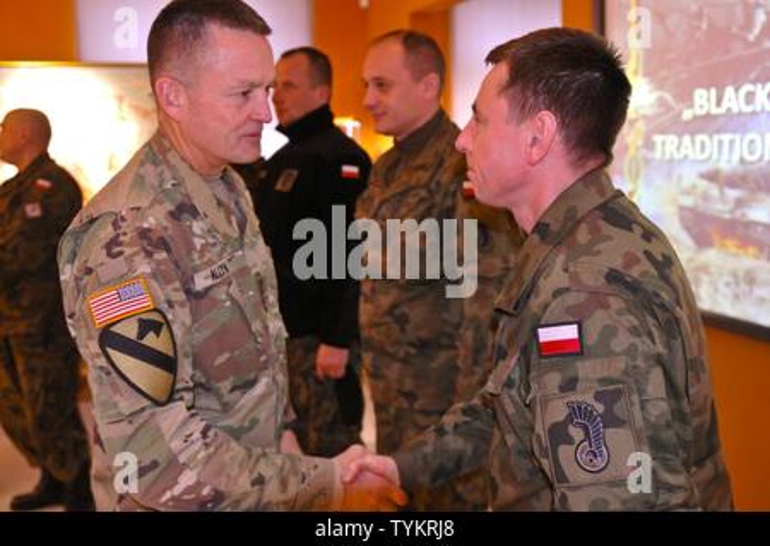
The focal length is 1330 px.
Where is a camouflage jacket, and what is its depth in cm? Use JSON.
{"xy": [185, 343], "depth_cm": 183.4}
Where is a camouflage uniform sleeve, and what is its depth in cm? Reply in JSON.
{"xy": [177, 423], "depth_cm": 179.3}
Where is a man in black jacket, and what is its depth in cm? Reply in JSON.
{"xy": [317, 278], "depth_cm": 352.4}
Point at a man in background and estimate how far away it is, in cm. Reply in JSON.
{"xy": [420, 312], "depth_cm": 298.0}
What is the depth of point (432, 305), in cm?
297.0
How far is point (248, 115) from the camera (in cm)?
197.0
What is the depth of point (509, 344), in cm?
176.3
